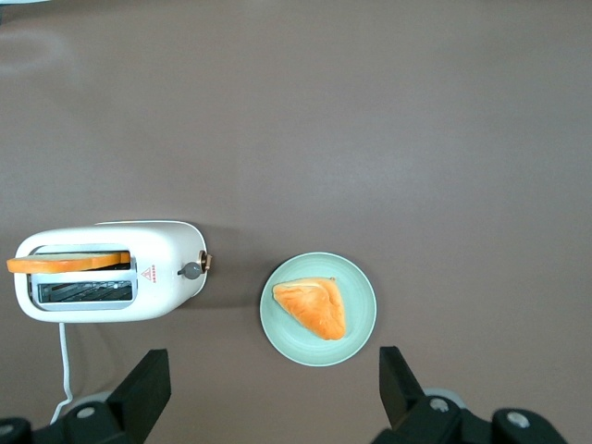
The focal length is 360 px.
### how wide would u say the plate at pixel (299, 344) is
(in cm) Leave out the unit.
20.2

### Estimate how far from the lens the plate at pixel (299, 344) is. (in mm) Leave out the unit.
630

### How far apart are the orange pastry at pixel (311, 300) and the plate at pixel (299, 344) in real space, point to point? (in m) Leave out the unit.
0.097

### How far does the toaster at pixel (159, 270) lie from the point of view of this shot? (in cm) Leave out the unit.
47.1

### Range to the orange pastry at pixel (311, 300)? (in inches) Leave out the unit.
23.3

